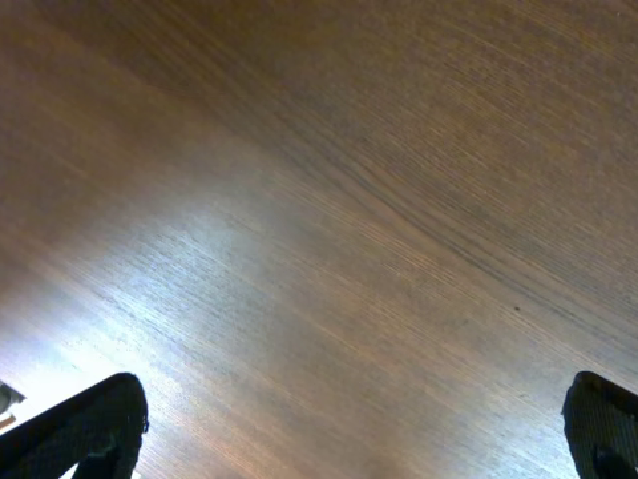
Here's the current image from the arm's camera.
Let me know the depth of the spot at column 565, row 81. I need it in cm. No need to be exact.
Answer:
23cm.
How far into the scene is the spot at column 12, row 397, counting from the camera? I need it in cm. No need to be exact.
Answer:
50cm.
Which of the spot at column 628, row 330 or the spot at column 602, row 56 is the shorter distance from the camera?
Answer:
The spot at column 602, row 56.
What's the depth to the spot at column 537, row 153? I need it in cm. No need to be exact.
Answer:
25cm.
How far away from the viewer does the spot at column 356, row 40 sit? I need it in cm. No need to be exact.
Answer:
26cm.
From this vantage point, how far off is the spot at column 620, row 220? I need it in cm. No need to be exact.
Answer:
24cm.
